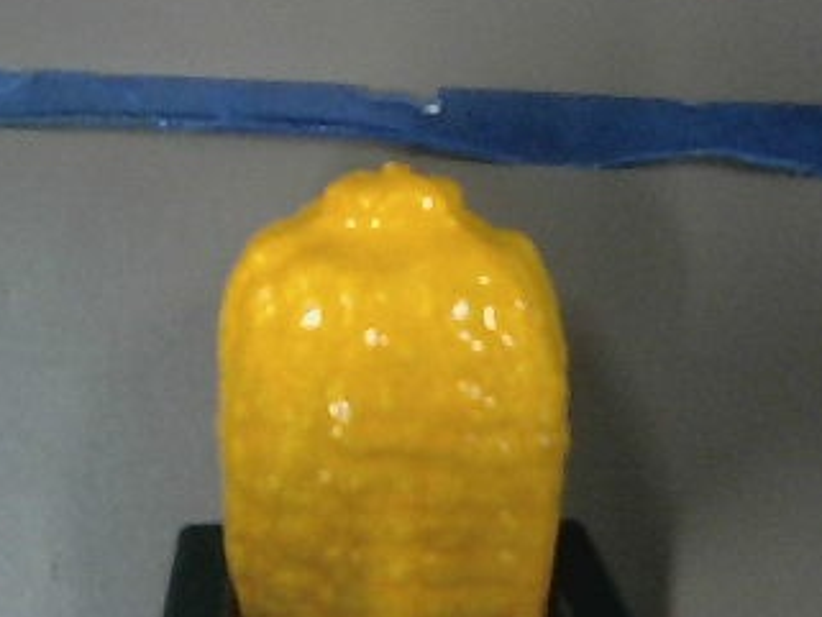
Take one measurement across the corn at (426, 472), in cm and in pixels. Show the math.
Real span ≈ 3.8 cm
Edges: (224, 472), (559, 472)
Span in pixels = 559 - 224 = 335 px
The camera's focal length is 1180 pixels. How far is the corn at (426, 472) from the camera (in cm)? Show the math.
Depth = focal length · real span / span in pixels = 1180 · 3.8 / 335 = 13.4 cm
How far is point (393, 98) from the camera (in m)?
0.16
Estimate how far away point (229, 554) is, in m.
0.14
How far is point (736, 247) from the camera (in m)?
0.16
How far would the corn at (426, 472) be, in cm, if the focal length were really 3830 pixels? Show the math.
Depth = focal length · real span / span in pixels = 3830 · 3.8 / 335 = 43.4 cm
